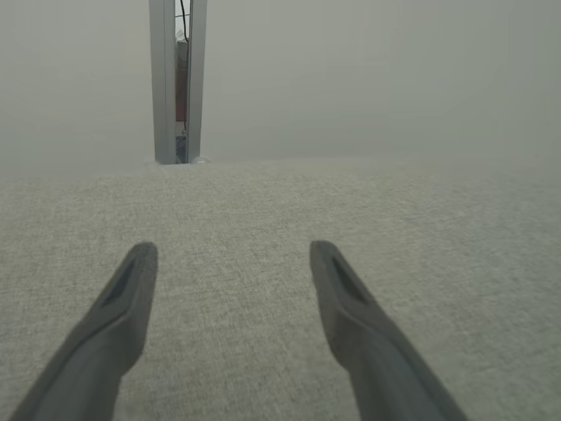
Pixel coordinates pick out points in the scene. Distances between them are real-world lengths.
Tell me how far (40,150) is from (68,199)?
34.5 centimetres

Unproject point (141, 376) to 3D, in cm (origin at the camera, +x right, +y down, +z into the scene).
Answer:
(-4.4, 5.3, 11.6)

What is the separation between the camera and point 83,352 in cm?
6.4

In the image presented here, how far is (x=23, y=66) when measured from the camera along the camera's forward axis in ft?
1.412

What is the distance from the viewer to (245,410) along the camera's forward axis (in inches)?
4.42

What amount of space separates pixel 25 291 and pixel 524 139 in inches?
34.93

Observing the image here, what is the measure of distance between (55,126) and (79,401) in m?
0.517

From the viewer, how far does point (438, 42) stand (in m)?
0.620

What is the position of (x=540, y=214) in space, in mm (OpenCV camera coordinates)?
(167, 3, 262)

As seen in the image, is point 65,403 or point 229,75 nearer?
point 65,403

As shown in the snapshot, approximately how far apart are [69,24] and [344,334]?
498 millimetres

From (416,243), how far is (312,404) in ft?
0.384

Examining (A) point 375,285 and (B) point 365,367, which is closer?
(B) point 365,367

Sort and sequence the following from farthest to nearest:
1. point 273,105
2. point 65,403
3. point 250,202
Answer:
1. point 273,105
2. point 250,202
3. point 65,403

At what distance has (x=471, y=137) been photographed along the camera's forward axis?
2.451 ft

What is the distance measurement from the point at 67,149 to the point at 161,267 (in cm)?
42.5

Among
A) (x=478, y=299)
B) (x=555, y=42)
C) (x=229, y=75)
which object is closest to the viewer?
(x=478, y=299)

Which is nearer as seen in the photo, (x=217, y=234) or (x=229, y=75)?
(x=217, y=234)

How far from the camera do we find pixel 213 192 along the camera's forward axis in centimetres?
24.0

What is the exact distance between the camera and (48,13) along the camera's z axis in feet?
1.361

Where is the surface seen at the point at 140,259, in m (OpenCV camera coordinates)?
(-0.034, 0.012, 0.089)

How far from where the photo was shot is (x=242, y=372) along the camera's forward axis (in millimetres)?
124

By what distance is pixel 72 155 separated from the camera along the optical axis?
50.4 cm
